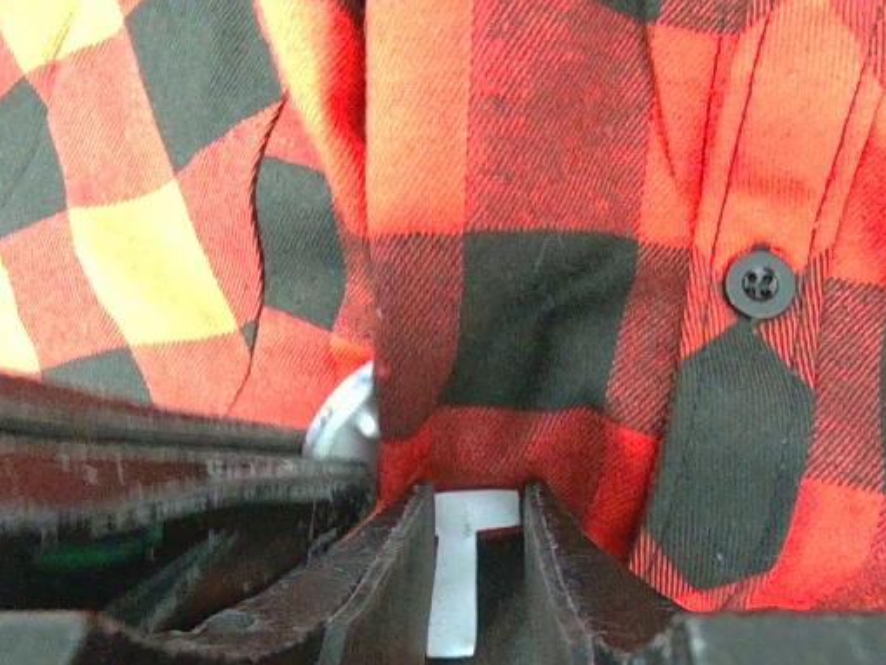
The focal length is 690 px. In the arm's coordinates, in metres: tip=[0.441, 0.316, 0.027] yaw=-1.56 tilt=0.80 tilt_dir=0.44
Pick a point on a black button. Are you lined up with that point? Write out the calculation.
Black button: pixel (759, 284)
Going straight down, the gripper lands at: (478, 496)
Offset right in the image ≈ 0.054 m
Offset up in the image ≈ 0.044 m
Image right, in the arm's axes = (cos(yaw), sin(yaw)) = (cos(-1.56), sin(-1.56)) = (0.011, -1.000)
Image up, in the arm's axes = (-sin(yaw), cos(yaw)) = (1.000, 0.011)
Move = offset right × image right + offset up × image up = 0.054 × (0.011, -1.000) + 0.044 × (1.000, 0.011) = (0.045, -0.054) m
New position = tip + move = (0.441, 0.316) + (0.045, -0.054) = (0.486, 0.262) m
Length of the move = √(0.045² + (-0.054)²) = 0.070 m
Lined up (within 0.02 m)? 0.070 ≥ 0.02, so no
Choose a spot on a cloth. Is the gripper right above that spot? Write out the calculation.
Cloth: pixel (206, 206)
Going straight down, the gripper lands at: (478, 496)
Offset right in the image ≈ -0.074 m
Offset up in the image ≈ 0.065 m
Image right, in the arm's axes = (cos(yaw), sin(yaw)) = (cos(-1.56), sin(-1.56)) = (0.011, -1.000)
Image up, in the arm's axes = (-sin(yaw), cos(yaw)) = (1.000, 0.011)
Move = offset right × image right + offset up × image up = -0.074 × (0.011, -1.000) + 0.065 × (1.000, 0.011) = (0.064, 0.075) m
New position = tip + move = (0.441, 0.316) + (0.064, 0.075) = (0.505, 0.391) m
Length of the move = √(0.064² + 0.075²) = 0.099 m
Lined up (within 0.02 m)? 0.099 ≥ 0.02, so no
